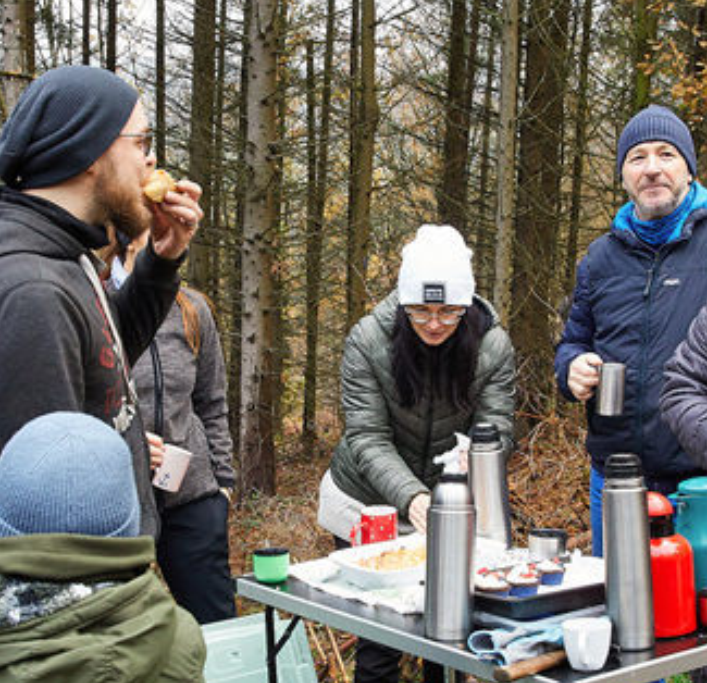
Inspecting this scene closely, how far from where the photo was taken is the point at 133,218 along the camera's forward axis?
2.70 meters

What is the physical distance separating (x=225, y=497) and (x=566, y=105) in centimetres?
870

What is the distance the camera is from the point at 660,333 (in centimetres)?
385

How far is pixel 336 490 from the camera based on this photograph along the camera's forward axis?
4.20 metres

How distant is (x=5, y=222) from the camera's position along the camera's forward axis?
2490mm

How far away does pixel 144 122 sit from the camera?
2.72m

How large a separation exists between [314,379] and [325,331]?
88cm

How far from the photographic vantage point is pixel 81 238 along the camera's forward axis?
2.59 meters

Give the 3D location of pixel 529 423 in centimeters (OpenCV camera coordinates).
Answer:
(168, 78, 1030)

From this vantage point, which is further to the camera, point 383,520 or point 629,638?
point 383,520

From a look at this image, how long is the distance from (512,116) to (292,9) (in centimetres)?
730

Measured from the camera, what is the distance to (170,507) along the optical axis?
13.1 ft

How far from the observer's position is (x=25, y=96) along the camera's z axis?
2.61 metres

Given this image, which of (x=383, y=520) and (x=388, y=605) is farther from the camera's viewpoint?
(x=383, y=520)

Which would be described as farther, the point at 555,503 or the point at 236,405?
the point at 236,405

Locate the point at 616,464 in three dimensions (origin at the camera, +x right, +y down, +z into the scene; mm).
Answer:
(623, 291, 2538)

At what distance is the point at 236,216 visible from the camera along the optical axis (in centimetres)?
1642

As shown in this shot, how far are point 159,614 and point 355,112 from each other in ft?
35.9

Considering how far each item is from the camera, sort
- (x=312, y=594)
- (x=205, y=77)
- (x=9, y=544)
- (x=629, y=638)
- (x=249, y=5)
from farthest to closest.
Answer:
(x=205, y=77)
(x=249, y=5)
(x=312, y=594)
(x=629, y=638)
(x=9, y=544)

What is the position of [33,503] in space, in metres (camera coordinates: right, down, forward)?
(-0.57, 0.29, 1.95)

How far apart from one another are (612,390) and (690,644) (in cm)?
133

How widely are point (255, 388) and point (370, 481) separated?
21.9 ft

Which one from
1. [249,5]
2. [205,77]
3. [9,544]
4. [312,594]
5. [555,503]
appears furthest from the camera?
[205,77]
